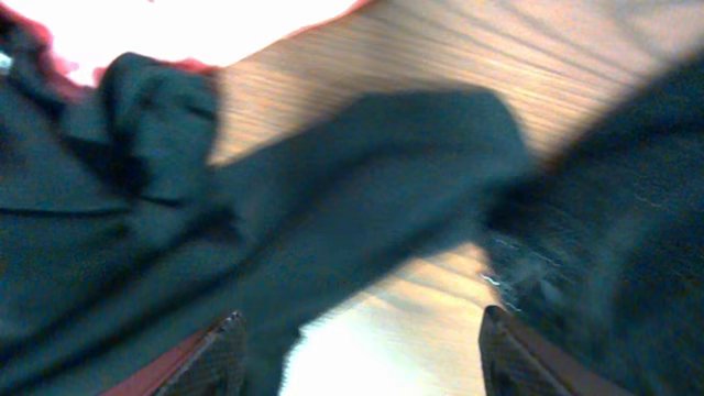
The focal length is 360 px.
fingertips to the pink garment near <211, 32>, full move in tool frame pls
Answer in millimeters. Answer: left by 91, up by 68 and forward by 180
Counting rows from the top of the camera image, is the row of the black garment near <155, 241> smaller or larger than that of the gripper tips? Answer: smaller
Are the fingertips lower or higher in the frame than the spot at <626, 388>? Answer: higher
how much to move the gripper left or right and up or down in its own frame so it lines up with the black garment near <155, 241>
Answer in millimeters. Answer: left by 116 and down by 42
